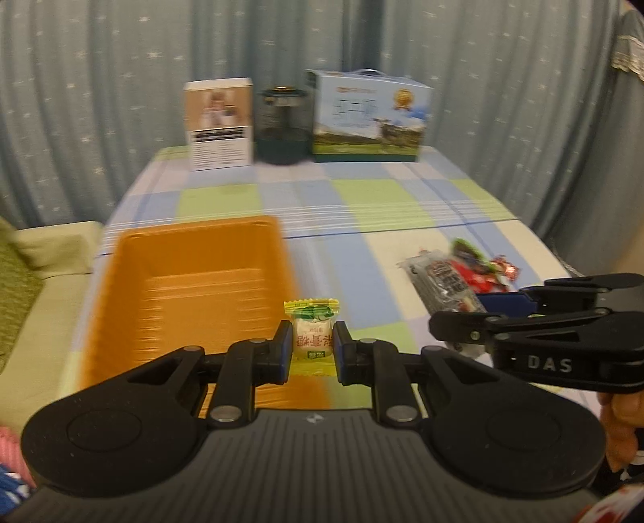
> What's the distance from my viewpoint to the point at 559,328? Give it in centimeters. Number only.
9.6
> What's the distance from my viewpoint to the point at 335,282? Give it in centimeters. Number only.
39.1
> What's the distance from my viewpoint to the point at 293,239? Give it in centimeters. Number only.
44.8
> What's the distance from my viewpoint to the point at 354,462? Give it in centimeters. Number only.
4.6
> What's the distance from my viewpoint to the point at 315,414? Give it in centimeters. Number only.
6.1
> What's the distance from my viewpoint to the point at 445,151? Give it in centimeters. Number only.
94.2
